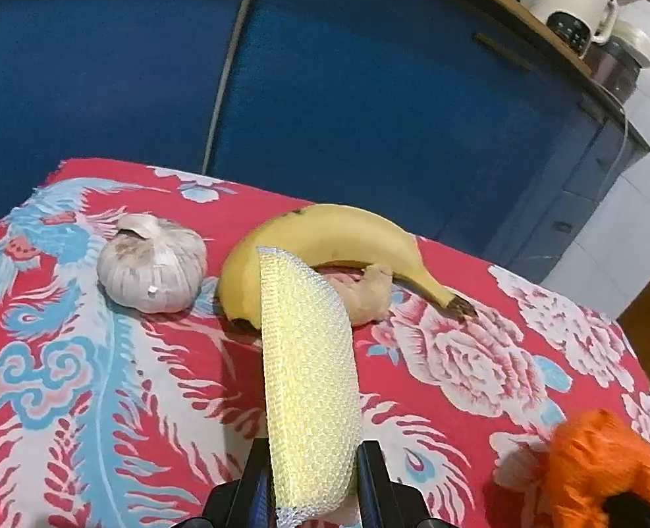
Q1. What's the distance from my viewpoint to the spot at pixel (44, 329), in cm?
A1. about 15.7 cm

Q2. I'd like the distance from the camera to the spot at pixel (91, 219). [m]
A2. about 0.228 m

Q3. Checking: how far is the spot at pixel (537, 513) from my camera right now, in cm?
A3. about 16.0 cm

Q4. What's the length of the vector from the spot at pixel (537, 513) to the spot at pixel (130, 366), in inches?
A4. about 8.4 in

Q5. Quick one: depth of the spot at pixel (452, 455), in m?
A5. about 0.175 m

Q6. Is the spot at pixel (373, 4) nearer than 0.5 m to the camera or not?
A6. yes

